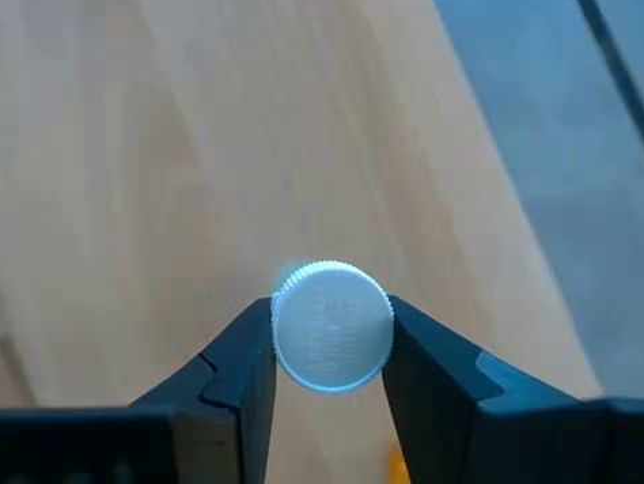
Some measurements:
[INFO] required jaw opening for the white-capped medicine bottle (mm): 25
